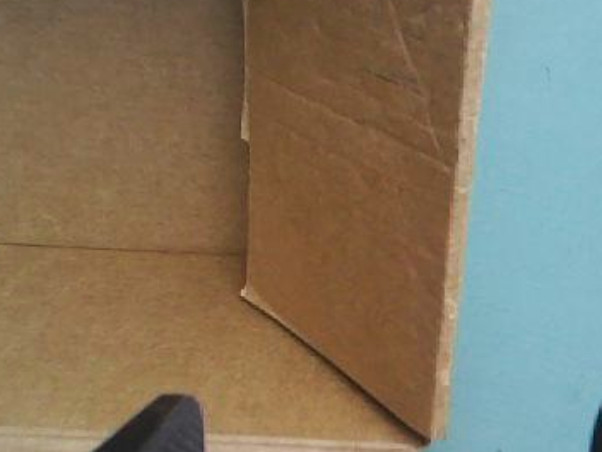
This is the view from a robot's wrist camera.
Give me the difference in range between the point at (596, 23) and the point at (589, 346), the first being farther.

Approximately 6.9 centimeters.

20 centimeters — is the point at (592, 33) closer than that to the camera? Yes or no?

no

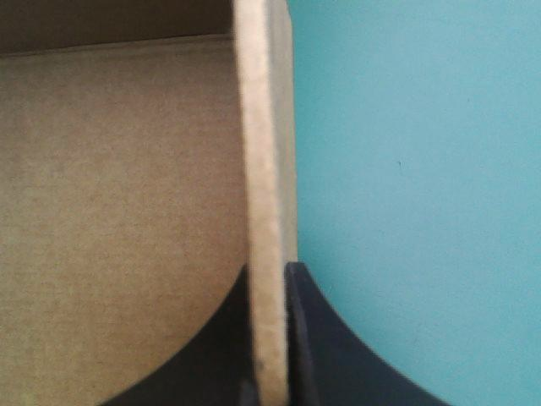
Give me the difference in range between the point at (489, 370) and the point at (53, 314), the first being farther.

Approximately 14.8 centimeters.

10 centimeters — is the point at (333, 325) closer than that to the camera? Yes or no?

yes

